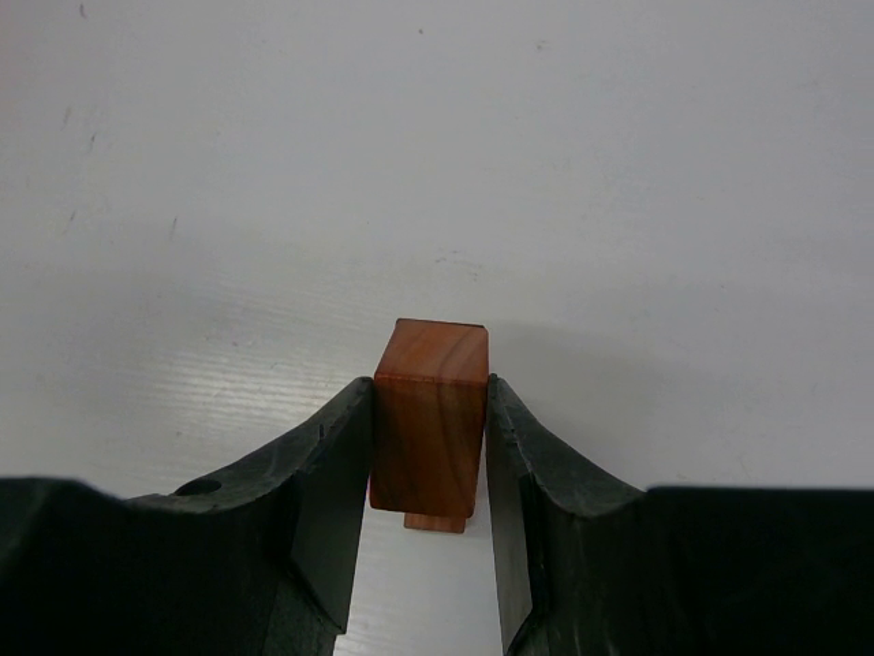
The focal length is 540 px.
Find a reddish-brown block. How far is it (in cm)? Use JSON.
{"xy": [432, 372], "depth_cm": 14.1}
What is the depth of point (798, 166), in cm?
33.2
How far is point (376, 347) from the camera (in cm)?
29.8
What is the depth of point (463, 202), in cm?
32.5
